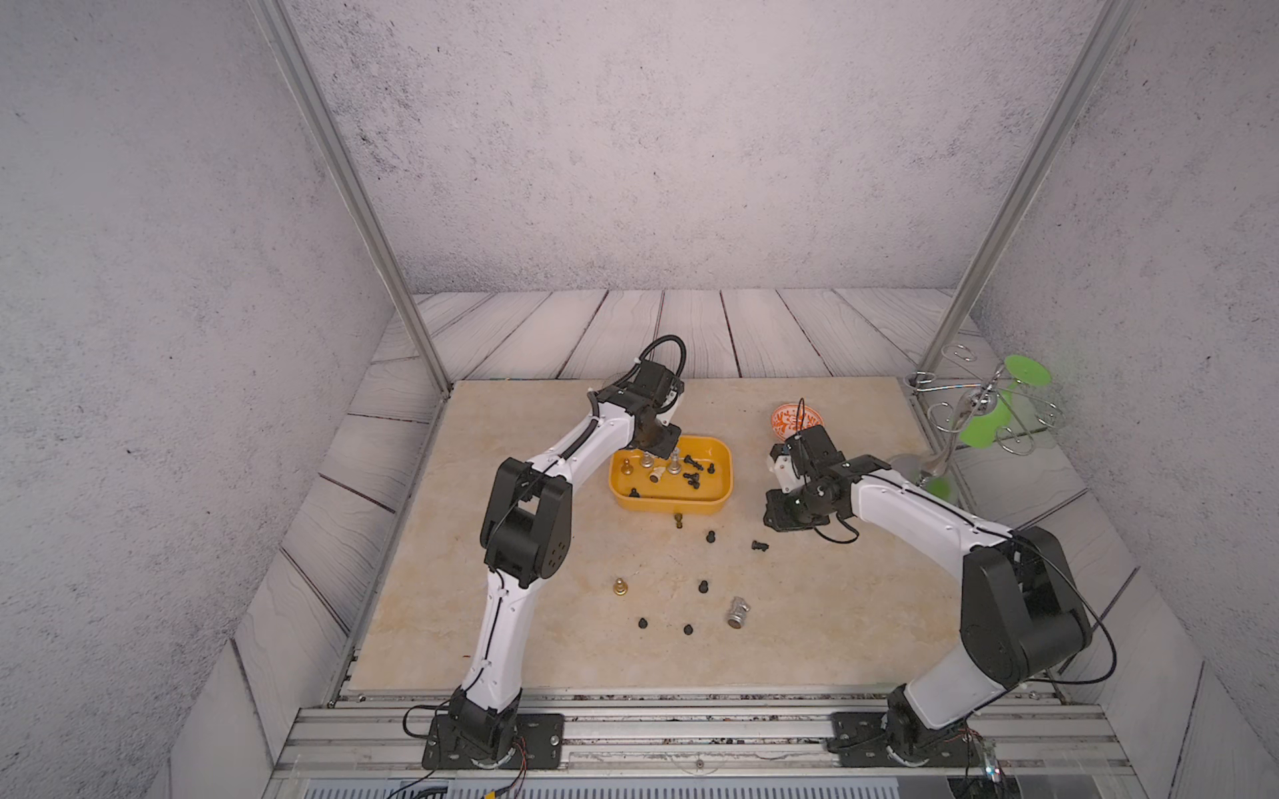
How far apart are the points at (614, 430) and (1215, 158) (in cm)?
80.8
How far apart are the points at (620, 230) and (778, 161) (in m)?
0.312
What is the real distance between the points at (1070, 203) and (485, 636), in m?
1.098
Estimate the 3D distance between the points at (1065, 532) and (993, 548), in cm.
51.1
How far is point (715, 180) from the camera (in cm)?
90.8
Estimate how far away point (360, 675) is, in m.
0.827
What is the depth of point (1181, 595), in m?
0.654
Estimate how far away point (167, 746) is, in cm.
56.6
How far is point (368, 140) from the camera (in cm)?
85.2
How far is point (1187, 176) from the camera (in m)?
0.636
